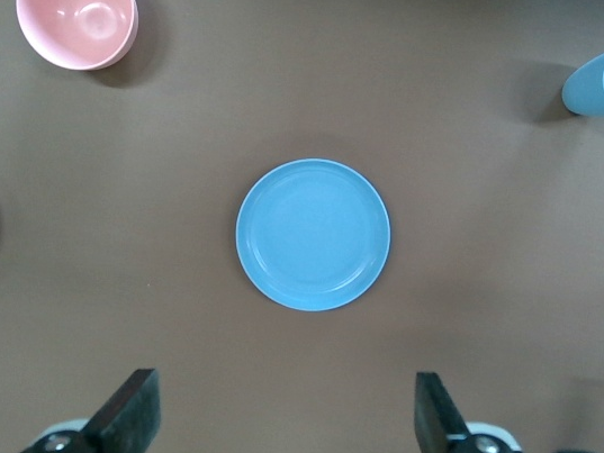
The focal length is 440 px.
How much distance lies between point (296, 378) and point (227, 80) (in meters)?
0.414

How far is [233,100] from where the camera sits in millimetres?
566

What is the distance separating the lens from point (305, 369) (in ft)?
2.000

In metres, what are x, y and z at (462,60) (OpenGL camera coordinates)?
(0.206, 0.213, -0.546)

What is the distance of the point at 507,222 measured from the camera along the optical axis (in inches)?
22.45

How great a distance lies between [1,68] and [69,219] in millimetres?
211

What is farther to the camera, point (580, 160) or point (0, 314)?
point (0, 314)

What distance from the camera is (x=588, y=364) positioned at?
1.939ft

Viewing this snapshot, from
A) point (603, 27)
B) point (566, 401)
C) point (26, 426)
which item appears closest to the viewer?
point (603, 27)

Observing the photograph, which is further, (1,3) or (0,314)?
(0,314)

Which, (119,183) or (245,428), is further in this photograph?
(245,428)

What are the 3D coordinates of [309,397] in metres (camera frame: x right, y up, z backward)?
(0.012, -0.241, -0.615)

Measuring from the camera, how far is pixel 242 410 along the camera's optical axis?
622mm

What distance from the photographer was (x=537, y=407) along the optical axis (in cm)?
60.2

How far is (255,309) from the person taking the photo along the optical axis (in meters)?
0.601

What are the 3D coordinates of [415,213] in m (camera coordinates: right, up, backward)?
(0.152, 0.018, -0.574)

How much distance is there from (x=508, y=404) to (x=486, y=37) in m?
0.501

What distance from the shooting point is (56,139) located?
1.909 feet

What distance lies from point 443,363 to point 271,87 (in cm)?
44.2

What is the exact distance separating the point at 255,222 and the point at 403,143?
0.219 metres

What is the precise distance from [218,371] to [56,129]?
15.38 inches

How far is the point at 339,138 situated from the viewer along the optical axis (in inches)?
22.28

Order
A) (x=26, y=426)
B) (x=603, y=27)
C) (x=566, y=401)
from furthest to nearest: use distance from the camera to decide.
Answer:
(x=26, y=426), (x=566, y=401), (x=603, y=27)
